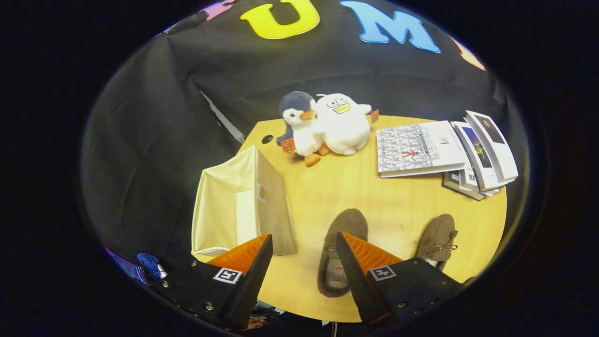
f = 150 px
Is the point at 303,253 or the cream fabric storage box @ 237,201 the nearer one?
the point at 303,253

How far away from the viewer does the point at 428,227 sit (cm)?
approximately 25.5 cm

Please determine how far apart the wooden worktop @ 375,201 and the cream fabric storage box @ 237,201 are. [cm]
approximately 41.9 cm

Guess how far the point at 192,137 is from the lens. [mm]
approximately 725 mm

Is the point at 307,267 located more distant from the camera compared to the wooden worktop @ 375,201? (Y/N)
N

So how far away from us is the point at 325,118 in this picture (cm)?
approximately 37.3 cm

